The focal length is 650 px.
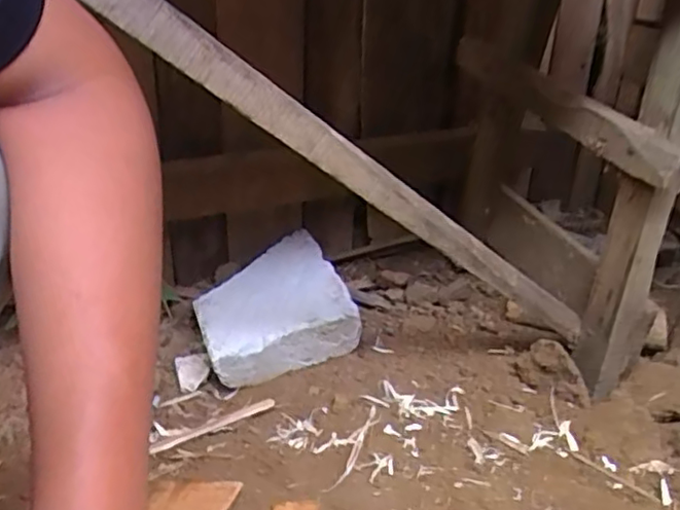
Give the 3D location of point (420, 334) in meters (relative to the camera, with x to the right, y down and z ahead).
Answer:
(0.117, 0.116, 0.936)

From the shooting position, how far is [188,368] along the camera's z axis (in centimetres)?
85.9

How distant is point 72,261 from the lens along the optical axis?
295 mm

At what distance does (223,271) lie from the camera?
104.6 centimetres

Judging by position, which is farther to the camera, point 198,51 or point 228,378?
point 228,378

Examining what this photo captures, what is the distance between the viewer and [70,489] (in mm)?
257

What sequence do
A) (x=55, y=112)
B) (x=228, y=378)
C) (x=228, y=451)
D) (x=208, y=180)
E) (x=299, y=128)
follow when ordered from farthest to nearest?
(x=208, y=180) > (x=228, y=378) > (x=228, y=451) > (x=299, y=128) > (x=55, y=112)

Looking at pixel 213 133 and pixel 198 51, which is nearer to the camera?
pixel 198 51

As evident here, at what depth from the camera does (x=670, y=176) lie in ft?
2.028

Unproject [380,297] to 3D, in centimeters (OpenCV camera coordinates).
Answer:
(6.2, 6.6, 100.0)

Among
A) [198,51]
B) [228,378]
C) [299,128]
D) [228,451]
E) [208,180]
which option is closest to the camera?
[198,51]

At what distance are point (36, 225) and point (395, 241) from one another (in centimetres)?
79.4

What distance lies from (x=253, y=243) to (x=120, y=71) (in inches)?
25.94

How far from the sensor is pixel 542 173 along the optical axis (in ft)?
3.203

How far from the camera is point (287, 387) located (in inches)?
33.38

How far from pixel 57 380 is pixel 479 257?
1.634 ft

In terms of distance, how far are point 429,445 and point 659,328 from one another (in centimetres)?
35.6

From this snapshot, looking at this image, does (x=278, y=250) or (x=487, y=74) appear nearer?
(x=487, y=74)

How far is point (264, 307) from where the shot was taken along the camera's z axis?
2.884ft

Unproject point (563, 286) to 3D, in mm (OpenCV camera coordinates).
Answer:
(309, 43, 882)

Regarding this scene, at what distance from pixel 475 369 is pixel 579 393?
0.135 meters

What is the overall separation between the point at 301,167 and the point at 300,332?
0.247 metres

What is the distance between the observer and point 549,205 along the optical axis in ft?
3.711
